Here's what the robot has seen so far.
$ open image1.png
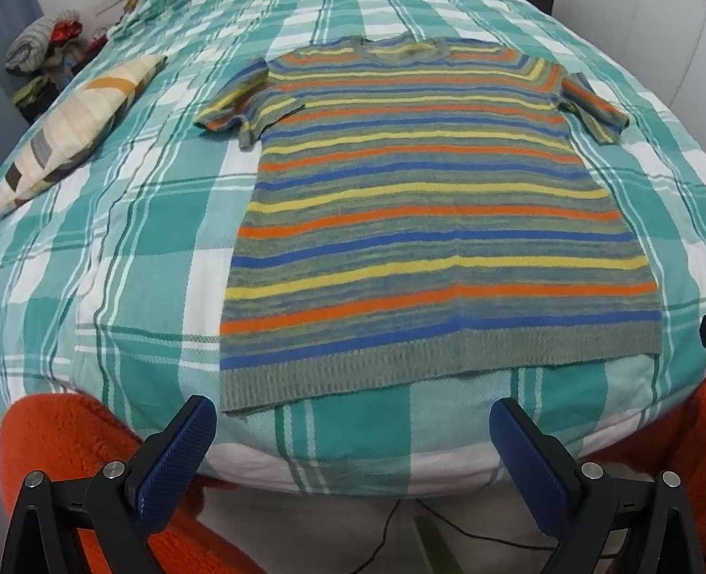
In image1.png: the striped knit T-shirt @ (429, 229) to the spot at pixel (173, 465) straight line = 23 centimetres.
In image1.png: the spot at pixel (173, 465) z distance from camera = 7 centimetres.
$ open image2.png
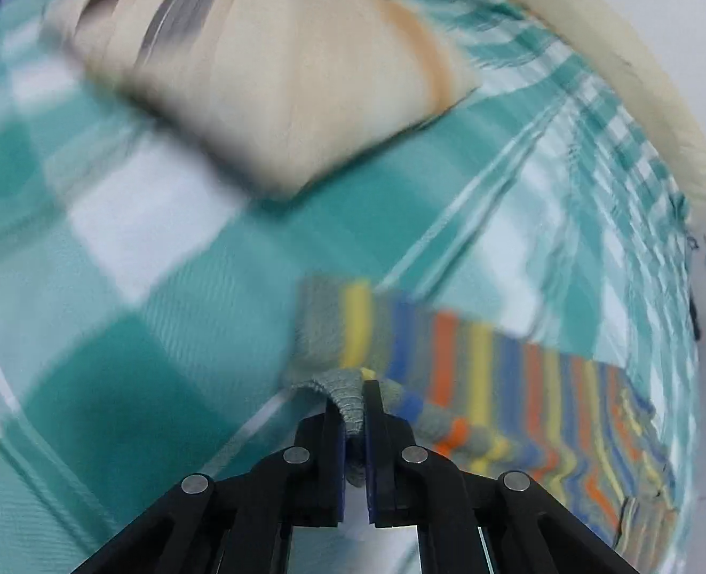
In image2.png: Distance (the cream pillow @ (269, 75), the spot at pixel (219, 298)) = 10 centimetres.
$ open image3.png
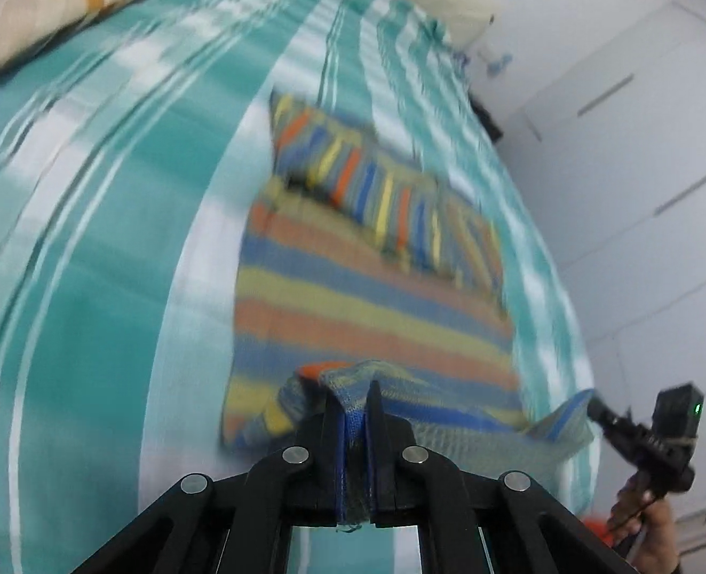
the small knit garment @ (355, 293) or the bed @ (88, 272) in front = The bed.
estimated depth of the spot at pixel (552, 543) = 4 centimetres.
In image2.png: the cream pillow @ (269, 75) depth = 12 centimetres.
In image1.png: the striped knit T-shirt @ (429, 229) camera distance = 25 centimetres.
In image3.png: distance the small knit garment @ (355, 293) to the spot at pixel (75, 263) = 22 centimetres.
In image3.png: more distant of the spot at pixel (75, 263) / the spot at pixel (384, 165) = The spot at pixel (384, 165).
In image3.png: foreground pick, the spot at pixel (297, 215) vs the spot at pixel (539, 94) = The spot at pixel (297, 215).
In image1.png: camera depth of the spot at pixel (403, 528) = 54 centimetres.
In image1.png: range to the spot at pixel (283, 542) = 54 centimetres.
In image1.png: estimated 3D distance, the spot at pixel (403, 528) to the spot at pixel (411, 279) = 60 centimetres.
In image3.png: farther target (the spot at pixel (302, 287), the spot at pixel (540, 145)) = The spot at pixel (540, 145).
